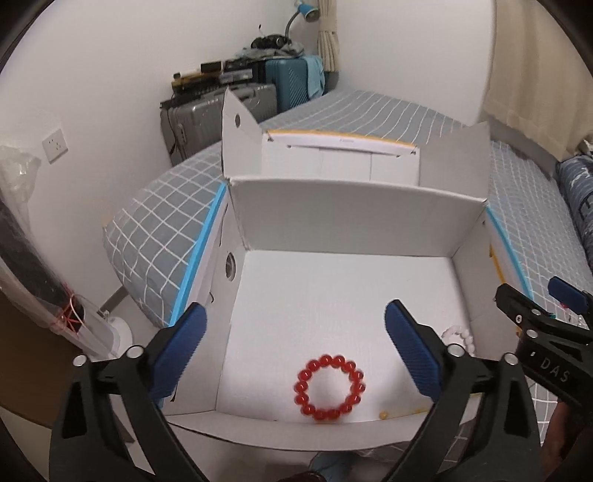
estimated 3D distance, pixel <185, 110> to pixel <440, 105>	1.209 m
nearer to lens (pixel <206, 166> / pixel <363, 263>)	pixel <363, 263>
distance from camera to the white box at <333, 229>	0.286 m
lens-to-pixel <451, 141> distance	0.300 m
